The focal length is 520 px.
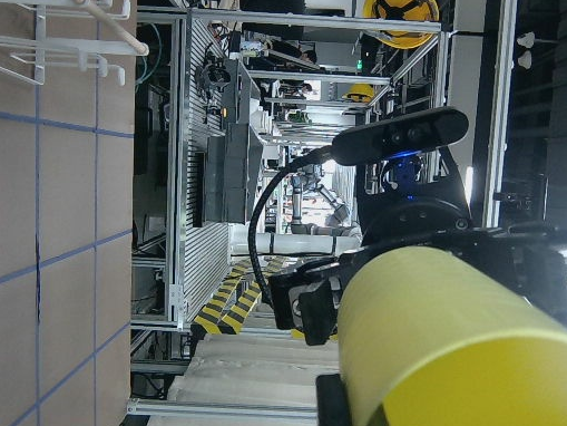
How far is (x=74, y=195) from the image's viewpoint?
3.296ft

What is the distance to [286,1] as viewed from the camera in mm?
2268

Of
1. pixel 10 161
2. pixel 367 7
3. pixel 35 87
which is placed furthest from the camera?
pixel 367 7

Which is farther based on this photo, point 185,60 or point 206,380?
point 206,380

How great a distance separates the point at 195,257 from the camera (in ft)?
7.166

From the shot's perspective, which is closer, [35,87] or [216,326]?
[35,87]

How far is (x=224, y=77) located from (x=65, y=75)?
51.89 inches

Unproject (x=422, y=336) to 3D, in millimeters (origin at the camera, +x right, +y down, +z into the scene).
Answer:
(34, 30, 125)

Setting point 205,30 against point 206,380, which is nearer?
point 205,30

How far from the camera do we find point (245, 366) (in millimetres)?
3008

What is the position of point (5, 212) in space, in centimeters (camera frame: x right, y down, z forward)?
(-41.0, -0.1, 77.9)

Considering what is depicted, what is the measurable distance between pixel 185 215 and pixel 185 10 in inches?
29.33

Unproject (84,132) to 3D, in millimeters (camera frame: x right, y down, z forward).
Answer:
(-391, -159, 1035)

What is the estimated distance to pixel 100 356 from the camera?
118.5 cm

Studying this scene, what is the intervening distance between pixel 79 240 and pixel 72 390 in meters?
0.302

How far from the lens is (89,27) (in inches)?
40.36

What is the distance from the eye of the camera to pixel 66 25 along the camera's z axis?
933mm

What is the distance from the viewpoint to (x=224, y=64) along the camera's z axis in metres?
2.336

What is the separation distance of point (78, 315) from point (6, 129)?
1.409 ft

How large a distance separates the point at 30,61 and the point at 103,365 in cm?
69.8

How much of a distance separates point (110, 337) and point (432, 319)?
1.230 metres

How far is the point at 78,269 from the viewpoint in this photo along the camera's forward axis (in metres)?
1.039

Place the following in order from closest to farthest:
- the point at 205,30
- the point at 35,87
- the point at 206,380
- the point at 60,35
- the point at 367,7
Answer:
1. the point at 35,87
2. the point at 60,35
3. the point at 367,7
4. the point at 205,30
5. the point at 206,380
